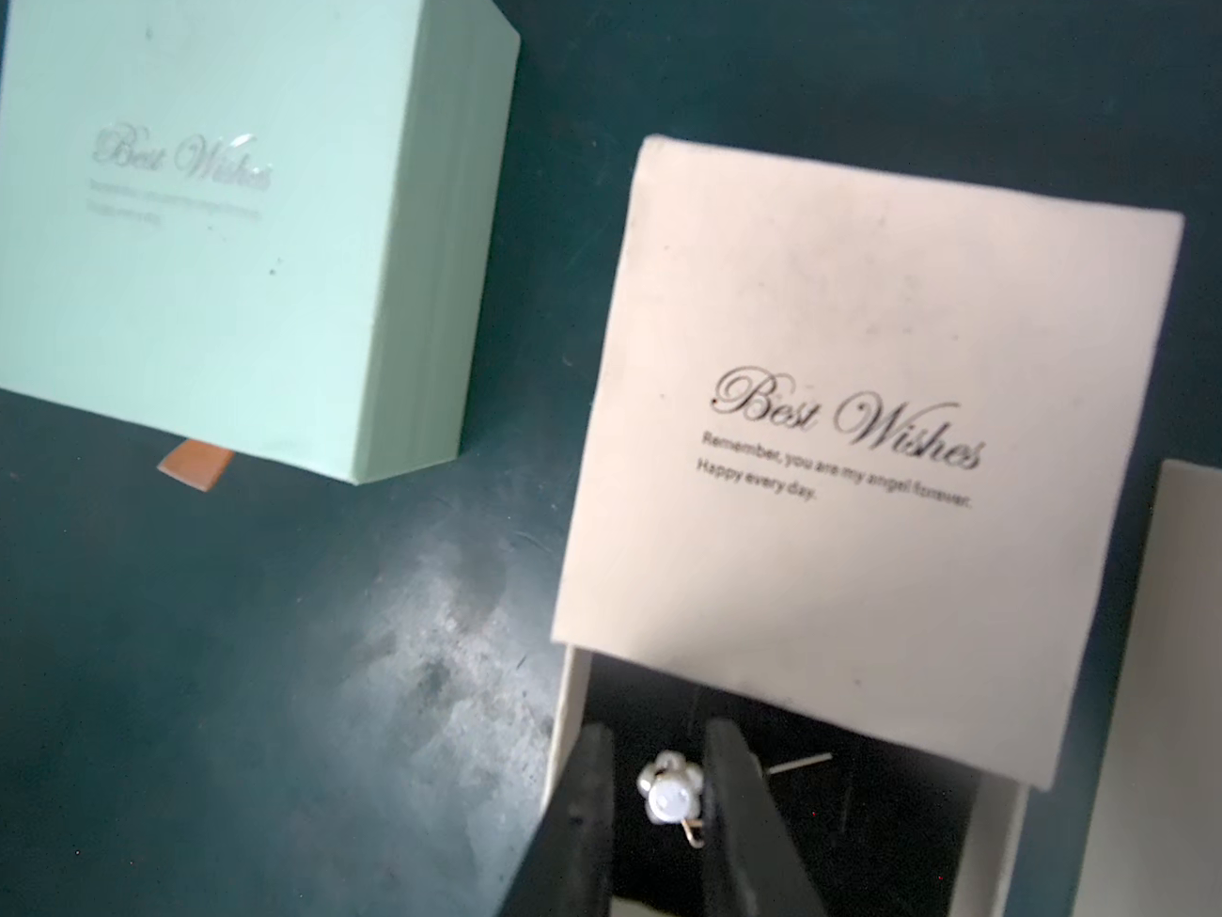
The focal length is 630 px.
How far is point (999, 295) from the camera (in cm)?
9.7
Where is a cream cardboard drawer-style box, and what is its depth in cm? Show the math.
Pixel: (881, 350)
Edge pixels: (578, 491), (1094, 604)
Size in pixels = sqrt((1094 - 578)^2 + (604 - 491)^2) = 528 px
Physical size: about 7.9 cm
Distance = focal length * physical size / size in pixels = 630 * 7.9 / 528 = 9.4 cm
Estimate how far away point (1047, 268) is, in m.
0.095
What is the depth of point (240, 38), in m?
0.122
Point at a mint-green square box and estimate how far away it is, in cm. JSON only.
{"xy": [260, 75], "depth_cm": 12.1}
